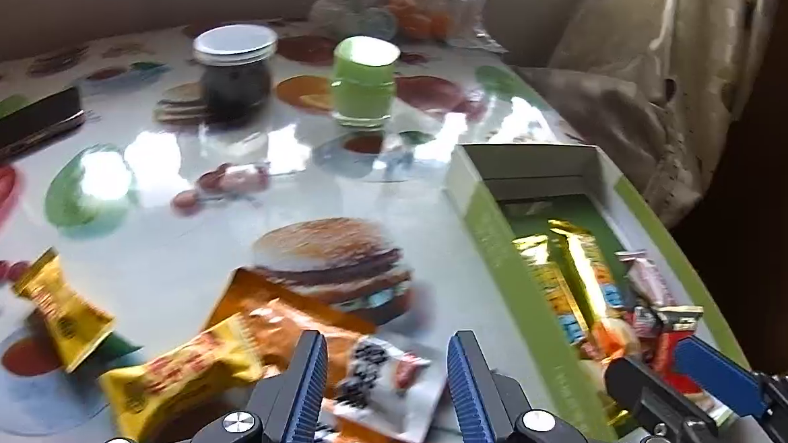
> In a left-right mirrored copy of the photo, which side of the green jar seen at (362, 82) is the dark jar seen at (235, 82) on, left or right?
Right.
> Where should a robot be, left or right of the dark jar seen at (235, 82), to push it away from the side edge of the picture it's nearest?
Left.
